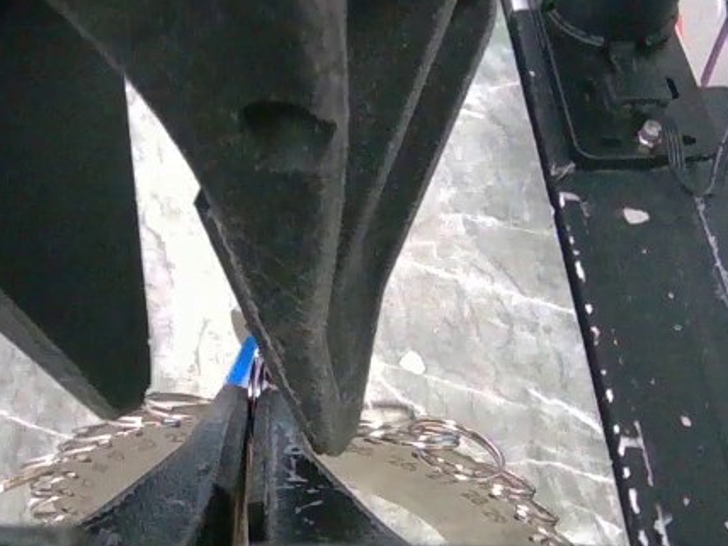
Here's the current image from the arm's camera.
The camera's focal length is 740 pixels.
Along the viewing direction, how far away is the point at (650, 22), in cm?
39.2 cm.
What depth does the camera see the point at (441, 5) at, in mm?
97 mm.
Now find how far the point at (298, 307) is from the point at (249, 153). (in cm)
2.6 cm.
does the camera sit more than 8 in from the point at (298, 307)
No.
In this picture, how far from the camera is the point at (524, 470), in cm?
28.8 cm.
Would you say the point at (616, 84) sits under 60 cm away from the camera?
Yes.
